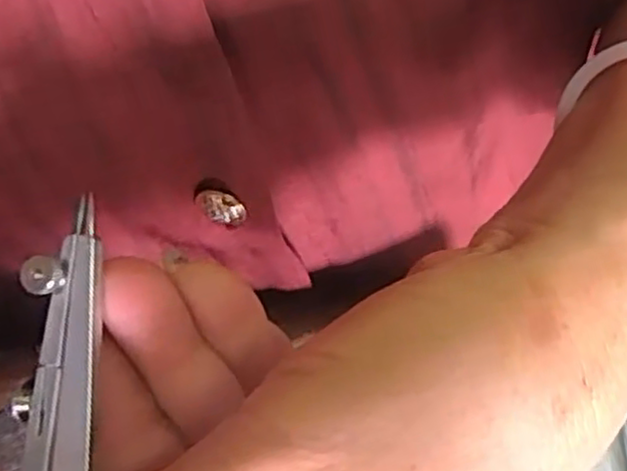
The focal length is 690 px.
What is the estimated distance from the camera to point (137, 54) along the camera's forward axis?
18.1 cm

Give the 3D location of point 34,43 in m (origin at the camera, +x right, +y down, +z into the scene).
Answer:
(-0.062, -0.045, 0.182)

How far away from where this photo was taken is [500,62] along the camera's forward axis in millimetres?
223

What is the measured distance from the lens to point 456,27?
198mm

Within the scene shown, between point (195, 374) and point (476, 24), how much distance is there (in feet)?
0.426

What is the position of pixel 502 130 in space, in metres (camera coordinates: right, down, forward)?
(0.075, -0.041, 0.258)

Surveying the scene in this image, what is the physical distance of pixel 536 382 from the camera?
10.2 centimetres

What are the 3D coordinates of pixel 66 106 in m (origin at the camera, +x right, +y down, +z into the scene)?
(-0.057, -0.032, 0.189)

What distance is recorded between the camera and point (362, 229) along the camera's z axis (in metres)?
0.243

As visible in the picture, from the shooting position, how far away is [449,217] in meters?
0.258

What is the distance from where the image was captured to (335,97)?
0.636 ft

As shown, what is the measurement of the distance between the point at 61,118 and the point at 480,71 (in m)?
0.122

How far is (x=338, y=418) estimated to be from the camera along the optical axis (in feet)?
0.348

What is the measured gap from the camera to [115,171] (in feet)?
0.660

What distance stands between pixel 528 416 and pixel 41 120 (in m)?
0.142
